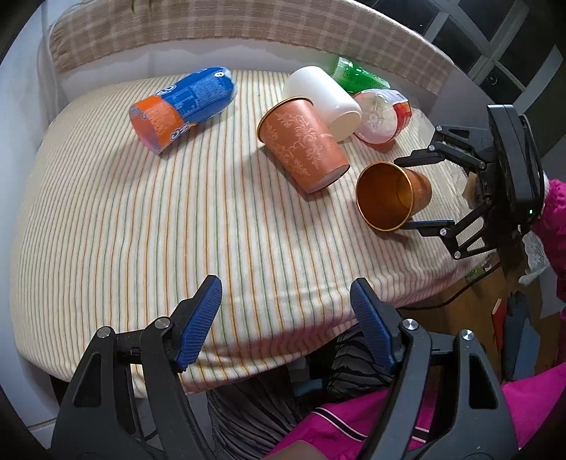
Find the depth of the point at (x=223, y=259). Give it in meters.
The depth is 0.174 m.
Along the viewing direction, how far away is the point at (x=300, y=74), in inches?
About 9.1 in.
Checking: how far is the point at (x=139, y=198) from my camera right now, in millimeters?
That's 177 mm.
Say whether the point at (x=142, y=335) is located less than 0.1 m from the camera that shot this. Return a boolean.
true
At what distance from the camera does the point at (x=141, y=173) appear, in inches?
The camera is 7.4 in from the point at (x=141, y=173).
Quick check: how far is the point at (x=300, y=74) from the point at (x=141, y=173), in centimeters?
approx 22.4 cm
